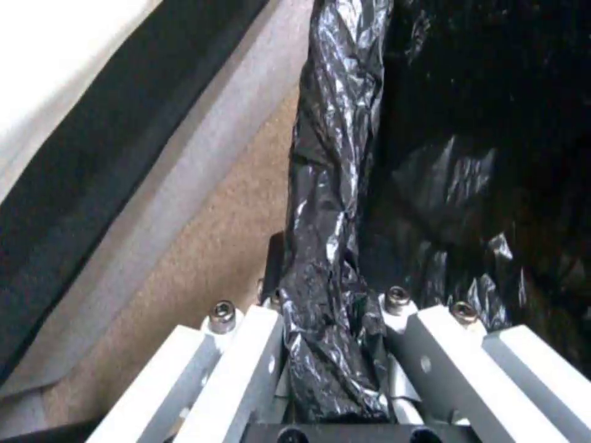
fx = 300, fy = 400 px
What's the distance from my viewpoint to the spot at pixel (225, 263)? approx. 14.7 in
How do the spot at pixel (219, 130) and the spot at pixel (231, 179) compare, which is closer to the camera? the spot at pixel (219, 130)
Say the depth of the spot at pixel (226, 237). approx. 14.4 in
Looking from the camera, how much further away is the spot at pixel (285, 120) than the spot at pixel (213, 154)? approx. 2.4 in
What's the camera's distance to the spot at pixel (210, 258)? approx. 15.1 in
